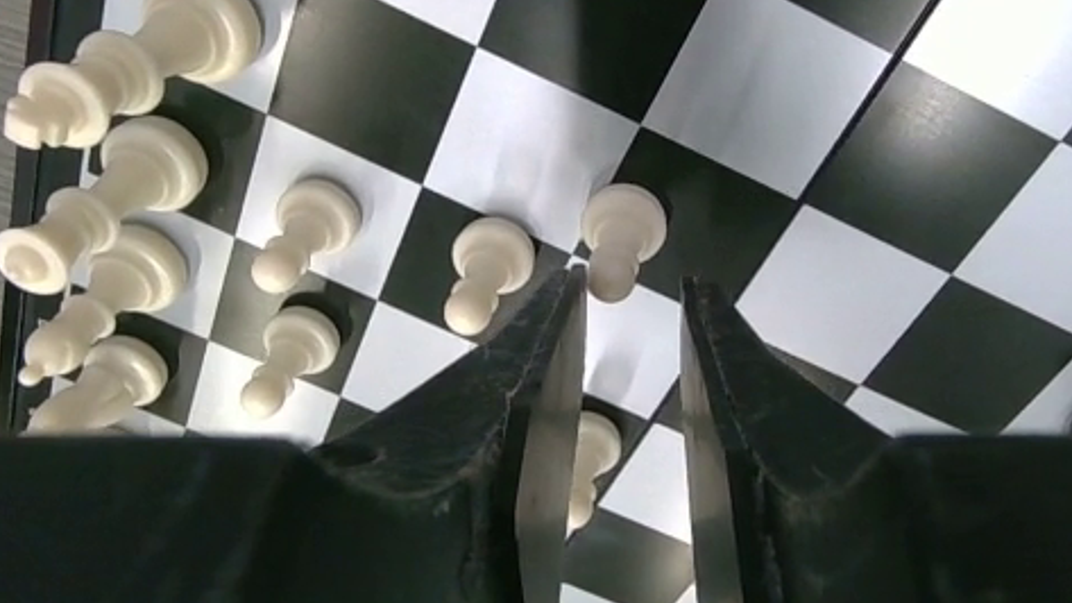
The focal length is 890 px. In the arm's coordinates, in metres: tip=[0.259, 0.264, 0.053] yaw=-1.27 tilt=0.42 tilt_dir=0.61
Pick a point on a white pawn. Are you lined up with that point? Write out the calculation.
White pawn: at (624, 234)
Going straight down, the gripper lands at: (629, 292)
Error right in the picture ≈ -0.002 m
Error up in the picture ≈ 0.006 m
Picture right, in the arm's axes = (cos(yaw), sin(yaw)) = (cos(-1.27), sin(-1.27)) = (0.296, -0.955)
Picture up, in the arm's axes = (-sin(yaw), cos(yaw)) = (0.955, 0.296)
Move = error right * picture right + error up * picture up = -0.002 * (0.296, -0.955) + 0.006 * (0.955, 0.296) = (0.005, 0.004) m
New position = tip + move = (0.259, 0.264) + (0.005, 0.004) = (0.264, 0.268) m
Length of the move = sqrt(0.005^2 + 0.004^2) = 0.006 m
Lined up (within 0.02 m)? 0.006 < 0.02, so yes
